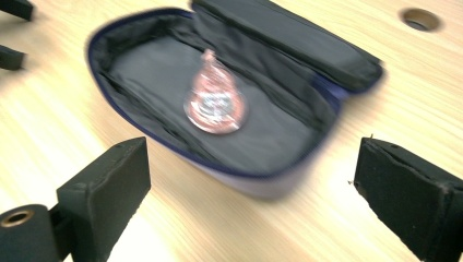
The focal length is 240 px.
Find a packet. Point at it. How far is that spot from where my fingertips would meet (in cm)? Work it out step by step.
Where the fingertips would meet: at (249, 144), depth ≈ 11.2 cm
Packet: at (215, 98), depth ≈ 22.2 cm
Ahead = object depth - fingertip depth = 22.2 - 11.2 = 11.0 cm
Right of the fingertips ≈ -2.3 cm
Down from the fingertips ≈ -3.6 cm
Straight-line distance = sqrt(ahead^2 + right^2 + down^2) = sqrt(11.0^2 + (-2.3)^2 + (-3.6)^2) = 11.8 cm
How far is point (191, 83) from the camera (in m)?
0.230
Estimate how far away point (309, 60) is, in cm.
19.8
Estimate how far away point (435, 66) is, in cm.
26.0
